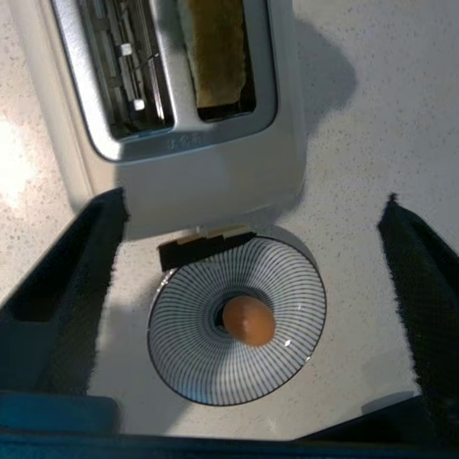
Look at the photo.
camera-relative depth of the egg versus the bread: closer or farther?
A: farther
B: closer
A: farther
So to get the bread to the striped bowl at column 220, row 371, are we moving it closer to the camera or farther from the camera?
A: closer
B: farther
B: farther
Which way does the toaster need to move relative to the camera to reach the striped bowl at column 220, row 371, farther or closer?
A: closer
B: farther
B: farther
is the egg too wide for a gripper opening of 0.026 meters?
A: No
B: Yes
B: Yes
